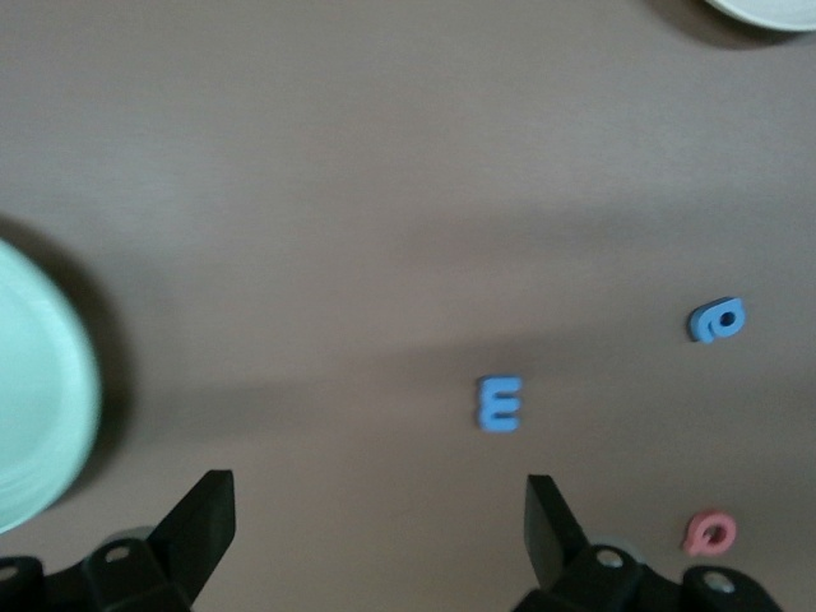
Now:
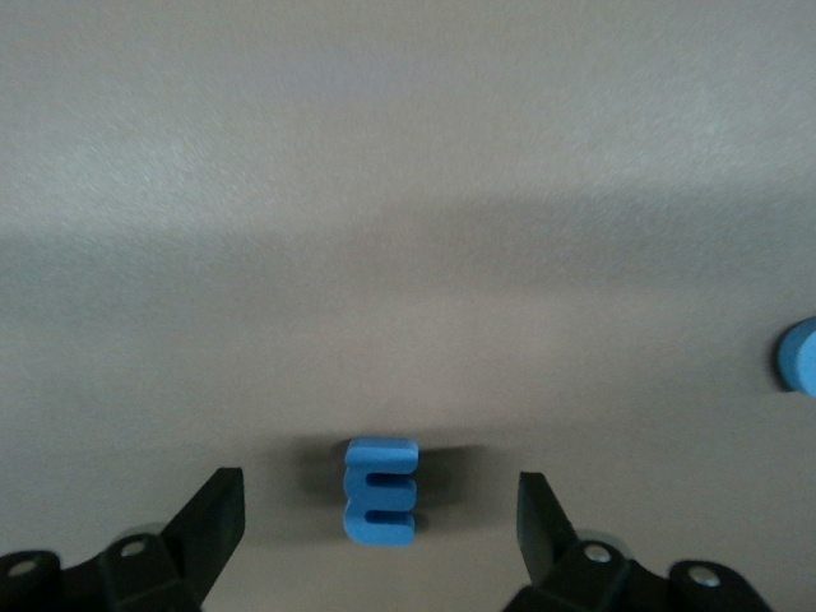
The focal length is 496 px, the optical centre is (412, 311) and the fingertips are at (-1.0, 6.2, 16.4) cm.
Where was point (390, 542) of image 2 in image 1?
[505, 428]
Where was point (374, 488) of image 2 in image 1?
[497, 400]
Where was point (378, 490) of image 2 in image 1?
[499, 401]
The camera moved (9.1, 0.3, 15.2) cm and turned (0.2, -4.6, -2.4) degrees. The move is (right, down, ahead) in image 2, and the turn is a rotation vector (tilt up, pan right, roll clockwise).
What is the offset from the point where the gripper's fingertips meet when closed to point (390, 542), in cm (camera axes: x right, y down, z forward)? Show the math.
Same point in image 1: (505, 428)
Lens distortion: small
With the camera's turn undone = (505, 428) rotated by (-0.2, 4.6, 2.4) degrees = (542, 437)
Shift in x = 542 - 390 = 152 px
Pixels from centre = 542 - 412 = 130 px
Depth = (focal length * move right - pixels from centre * move ahead) / shift = (496 * 9.1 - 130 * 15.2) / 152 = (4513.6 - 1976) / 152 = 2537.6 / 152 = 16.7 cm
Right of the camera = (x - centre x) * depth / focal length = (390 - 412) * 16.7 / 496 = -0.7 cm
Down from the camera = (y - centre y) * depth / focal length = (542 - 311) * 16.7 / 496 = 7.8 cm
Offset = (right, down, depth) - fingertips = (-0.7, 7.8, 16.7) - (-1.0, 6.2, 16.4) = (0.3, 1.6, 0.3) cm
Between the fingers? maybe
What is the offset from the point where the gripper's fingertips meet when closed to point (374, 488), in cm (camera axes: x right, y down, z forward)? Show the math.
Same point in image 1: (497, 400)
Lens distortion: small
With the camera's turn undone = (497, 400) rotated by (-0.2, 4.6, 2.4) degrees = (535, 408)
Shift in x = 535 - 374 = 161 px
Pixels from centre = 535 - 412 = 123 px
Depth = (focal length * move right - pixels from centre * move ahead) / shift = (496 * 9.1 - 123 * 15.2) / 161 = (4513.6 - 1869.6) / 161 = 2644 / 161 = 16.4 cm
Right of the camera = (x - centre x) * depth / focal length = (374 - 412) * 16.4 / 496 = -1.3 cm
Down from the camera = (y - centre y) * depth / focal length = (488 - 311) * 16.4 / 496 = 5.9 cm
Offset = (right, down, depth) - fingertips = (-1.3, 5.9, 16.4) - (-1.0, 6.2, 16.4) = (-0.3, -0.3, 0.0) cm
Between the fingers? yes
